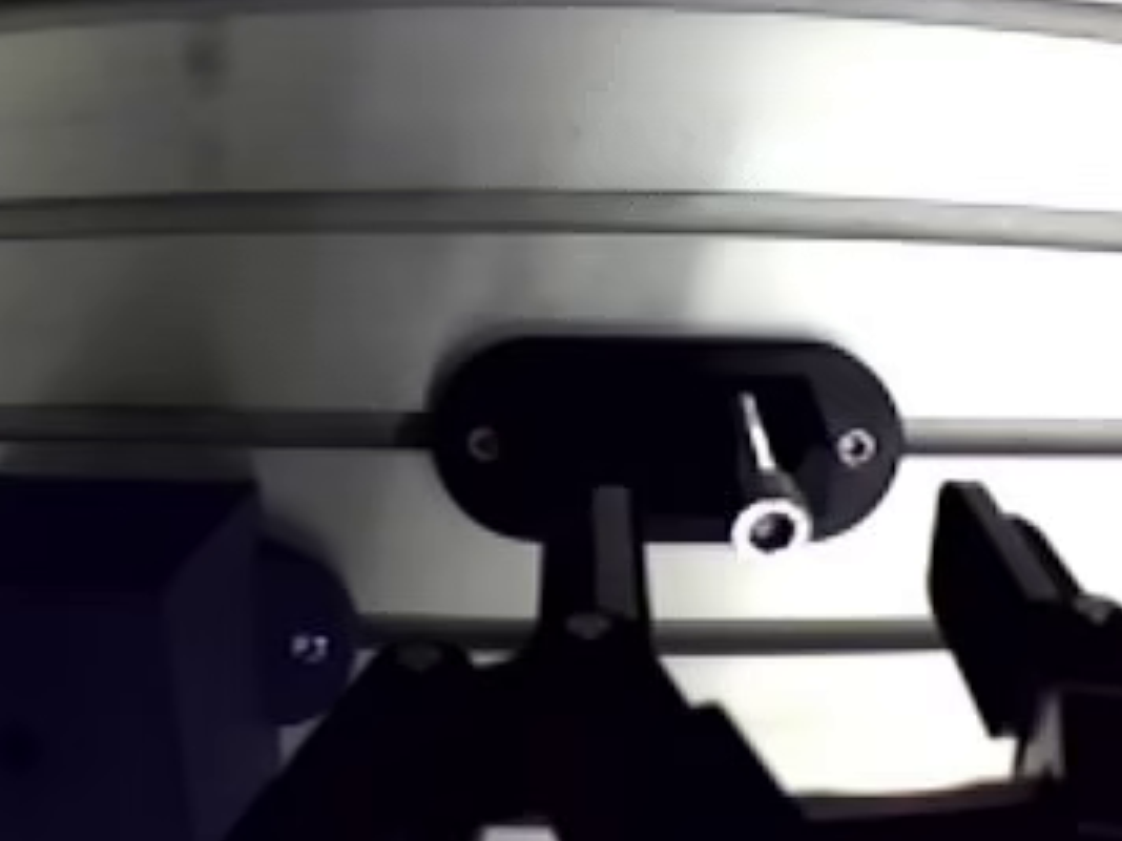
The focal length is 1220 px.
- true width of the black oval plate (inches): 1.8
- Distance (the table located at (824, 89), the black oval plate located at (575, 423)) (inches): 3.6
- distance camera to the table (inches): 10.1
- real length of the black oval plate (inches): 4.2
